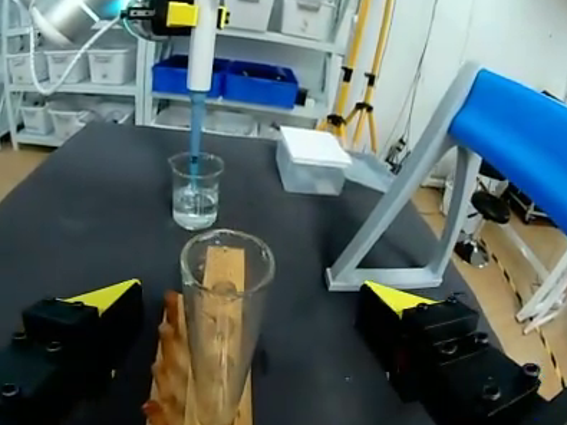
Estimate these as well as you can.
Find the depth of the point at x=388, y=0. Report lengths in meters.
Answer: 1.472 m
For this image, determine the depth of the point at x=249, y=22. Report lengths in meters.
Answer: 1.367 m
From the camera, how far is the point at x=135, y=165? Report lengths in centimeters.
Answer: 47.0 cm
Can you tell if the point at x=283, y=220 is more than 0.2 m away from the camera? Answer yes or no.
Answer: yes
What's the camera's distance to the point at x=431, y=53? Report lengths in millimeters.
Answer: 2078 mm
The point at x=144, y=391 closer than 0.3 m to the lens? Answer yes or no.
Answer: yes
